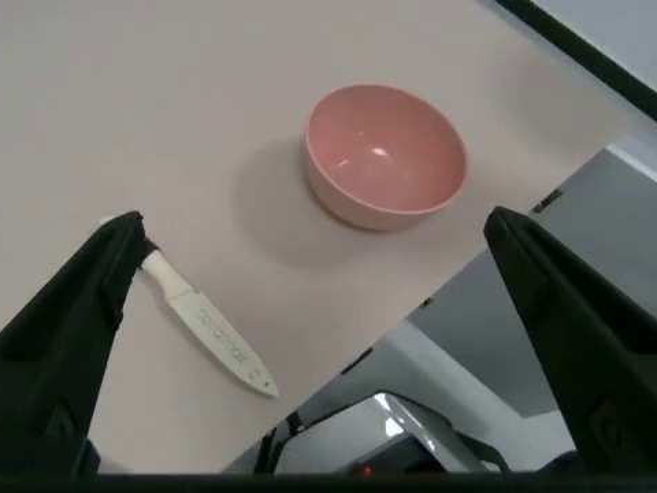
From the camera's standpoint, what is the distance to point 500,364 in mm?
1046

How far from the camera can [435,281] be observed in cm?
42.2

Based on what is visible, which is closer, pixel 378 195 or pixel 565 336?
pixel 565 336

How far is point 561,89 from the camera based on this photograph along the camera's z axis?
0.628 m

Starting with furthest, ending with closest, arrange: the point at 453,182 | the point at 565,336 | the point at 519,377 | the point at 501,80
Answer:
the point at 519,377 → the point at 501,80 → the point at 453,182 → the point at 565,336

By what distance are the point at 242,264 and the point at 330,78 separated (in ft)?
0.885

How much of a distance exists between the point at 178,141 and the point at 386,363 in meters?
0.881

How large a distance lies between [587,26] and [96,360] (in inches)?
88.06

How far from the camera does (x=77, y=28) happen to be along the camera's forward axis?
48.2cm

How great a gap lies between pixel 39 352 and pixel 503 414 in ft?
4.312

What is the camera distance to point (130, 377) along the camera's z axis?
1.033ft

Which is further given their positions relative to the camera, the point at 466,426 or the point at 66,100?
the point at 466,426

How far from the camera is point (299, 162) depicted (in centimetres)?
45.4

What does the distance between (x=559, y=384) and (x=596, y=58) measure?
1.968m

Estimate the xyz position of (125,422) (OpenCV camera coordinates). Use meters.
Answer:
(-0.142, 0.123, 0.299)

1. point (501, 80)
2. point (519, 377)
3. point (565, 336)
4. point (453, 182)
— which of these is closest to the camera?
point (565, 336)

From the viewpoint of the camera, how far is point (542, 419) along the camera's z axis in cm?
124.7

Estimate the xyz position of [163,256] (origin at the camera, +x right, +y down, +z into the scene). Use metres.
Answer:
(-0.140, 0.009, 0.367)

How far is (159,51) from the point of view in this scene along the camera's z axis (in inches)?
19.36

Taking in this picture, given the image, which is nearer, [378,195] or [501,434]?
[378,195]

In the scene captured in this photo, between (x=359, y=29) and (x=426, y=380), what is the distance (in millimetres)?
883

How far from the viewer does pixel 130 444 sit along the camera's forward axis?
0.294 metres

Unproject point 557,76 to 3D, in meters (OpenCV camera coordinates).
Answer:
(0.306, -0.230, 0.639)
